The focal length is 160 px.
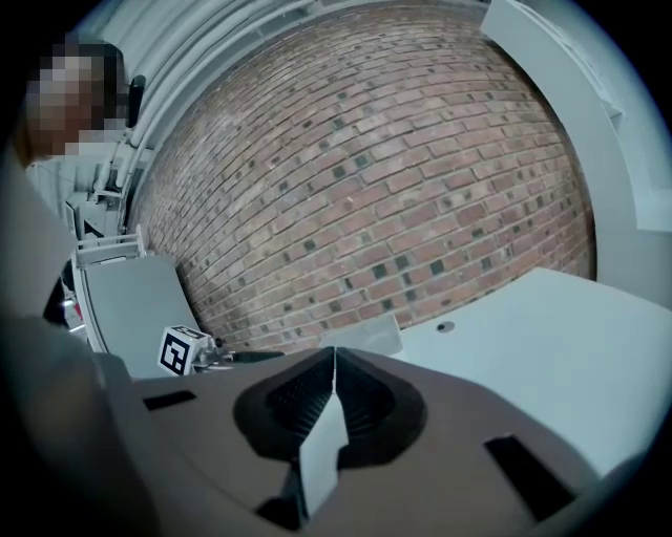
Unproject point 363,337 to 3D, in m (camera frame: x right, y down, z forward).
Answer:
(0.072, 0.200, 0.432)

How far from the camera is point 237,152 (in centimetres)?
52.8

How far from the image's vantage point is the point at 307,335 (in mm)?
605

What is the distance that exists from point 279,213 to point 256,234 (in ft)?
0.430

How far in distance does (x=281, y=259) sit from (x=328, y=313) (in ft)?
0.857

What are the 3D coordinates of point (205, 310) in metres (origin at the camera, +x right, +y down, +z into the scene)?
(-0.769, 0.249, 0.735)

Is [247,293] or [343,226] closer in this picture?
[343,226]

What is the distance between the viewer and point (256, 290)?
0.618 metres

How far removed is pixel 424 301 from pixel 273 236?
1.912 ft

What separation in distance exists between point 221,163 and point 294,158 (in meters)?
0.406

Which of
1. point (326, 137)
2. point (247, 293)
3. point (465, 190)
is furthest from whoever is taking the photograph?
point (247, 293)

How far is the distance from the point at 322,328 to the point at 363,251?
332mm

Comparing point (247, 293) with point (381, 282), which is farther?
point (247, 293)

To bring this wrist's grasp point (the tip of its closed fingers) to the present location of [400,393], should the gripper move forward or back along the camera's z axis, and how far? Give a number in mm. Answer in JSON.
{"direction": "back", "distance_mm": 56}

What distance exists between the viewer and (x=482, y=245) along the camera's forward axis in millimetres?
414

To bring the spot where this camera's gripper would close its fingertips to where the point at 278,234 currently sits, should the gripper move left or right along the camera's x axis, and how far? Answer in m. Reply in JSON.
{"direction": "left", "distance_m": 0.214}

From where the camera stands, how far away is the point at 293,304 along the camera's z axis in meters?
0.592

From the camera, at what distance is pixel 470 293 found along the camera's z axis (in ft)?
1.468

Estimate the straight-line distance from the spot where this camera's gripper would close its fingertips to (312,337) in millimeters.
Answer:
554

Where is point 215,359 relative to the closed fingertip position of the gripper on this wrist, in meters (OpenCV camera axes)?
(-0.197, 0.099, 0.095)

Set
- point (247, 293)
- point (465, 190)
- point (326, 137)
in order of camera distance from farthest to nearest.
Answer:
1. point (247, 293)
2. point (326, 137)
3. point (465, 190)

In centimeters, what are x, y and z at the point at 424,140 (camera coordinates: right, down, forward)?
(27.7, -41.5, 39.2)

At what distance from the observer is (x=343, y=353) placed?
0.298ft

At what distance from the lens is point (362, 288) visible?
0.524 m

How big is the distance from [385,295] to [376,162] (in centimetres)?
43.5

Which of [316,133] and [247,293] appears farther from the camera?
[247,293]

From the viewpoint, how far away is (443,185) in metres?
0.411
